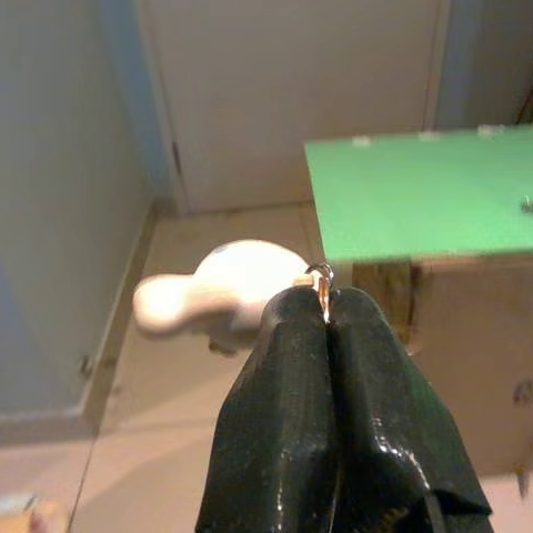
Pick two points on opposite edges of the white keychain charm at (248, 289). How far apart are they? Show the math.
Real size: about 4.3 cm
Edge pixels: (146, 333), (307, 265)
Size in pixels = sqrt((307 - 146)^2 + (333 - 265)^2) = 175 px
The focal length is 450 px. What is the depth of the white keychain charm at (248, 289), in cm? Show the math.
Distance = focal length * real size / size in pixels = 450 * 4.3 / 175 = 11.1 cm
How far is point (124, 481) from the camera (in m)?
0.854
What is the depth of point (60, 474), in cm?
87.1
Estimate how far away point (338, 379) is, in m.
0.067
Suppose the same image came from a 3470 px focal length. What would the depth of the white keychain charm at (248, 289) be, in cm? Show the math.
Distance = focal length * real size / size in pixels = 3470 * 4.3 / 175 = 85.3 cm
